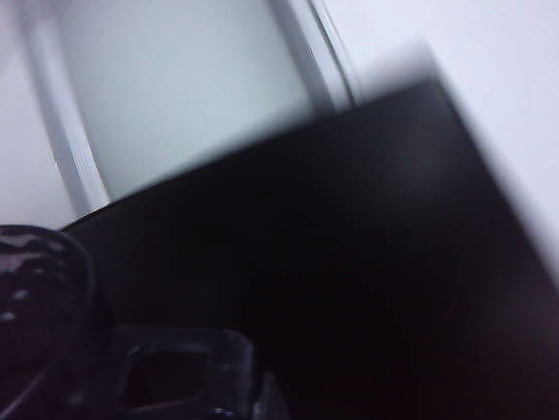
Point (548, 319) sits 206 mm from the camera.
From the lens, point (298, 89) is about 459 mm away.
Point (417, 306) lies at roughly 221 mm from the camera.
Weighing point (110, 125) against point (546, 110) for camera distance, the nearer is point (546, 110).
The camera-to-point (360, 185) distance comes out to 236 mm.
